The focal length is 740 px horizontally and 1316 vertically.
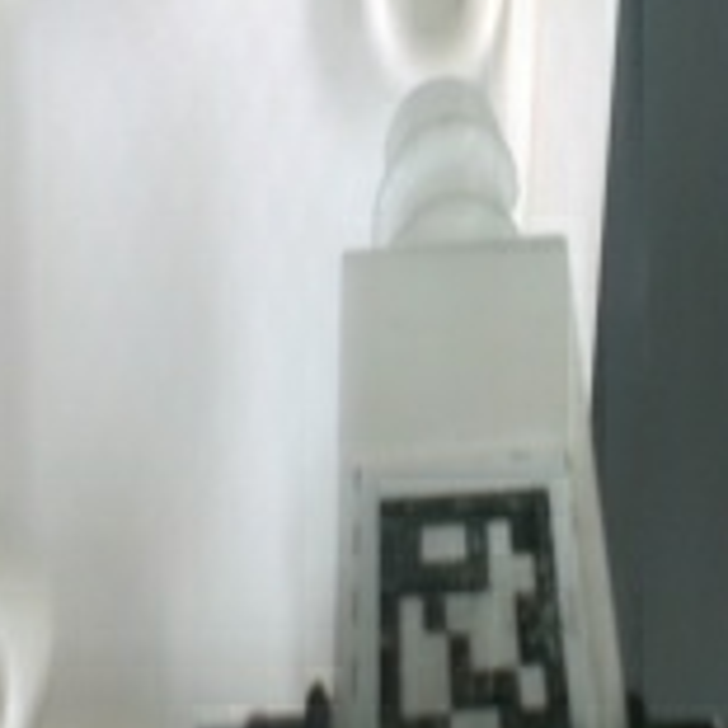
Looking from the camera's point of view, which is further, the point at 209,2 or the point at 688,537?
the point at 688,537

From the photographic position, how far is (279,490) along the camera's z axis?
21.5 cm

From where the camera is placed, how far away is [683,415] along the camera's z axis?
22.4 cm

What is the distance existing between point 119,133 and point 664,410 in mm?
164

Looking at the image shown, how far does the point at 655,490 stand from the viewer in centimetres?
22.7

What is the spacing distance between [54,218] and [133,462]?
42 millimetres

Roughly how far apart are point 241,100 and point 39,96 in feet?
0.165

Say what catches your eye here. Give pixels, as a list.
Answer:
- leg [467, 500]

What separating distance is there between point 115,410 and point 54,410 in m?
0.015

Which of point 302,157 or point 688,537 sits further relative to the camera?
point 688,537

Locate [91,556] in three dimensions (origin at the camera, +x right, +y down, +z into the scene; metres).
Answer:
(-0.075, 0.030, 0.213)

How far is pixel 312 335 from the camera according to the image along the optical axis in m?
0.211

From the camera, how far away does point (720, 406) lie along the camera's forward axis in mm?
225

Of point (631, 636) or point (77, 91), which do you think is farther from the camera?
point (631, 636)

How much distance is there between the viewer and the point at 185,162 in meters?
0.202

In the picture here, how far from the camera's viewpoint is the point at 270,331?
0.687ft

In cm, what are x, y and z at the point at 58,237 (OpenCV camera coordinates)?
(-8.0, -1.9, 20.3)

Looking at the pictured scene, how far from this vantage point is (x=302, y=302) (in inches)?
8.24
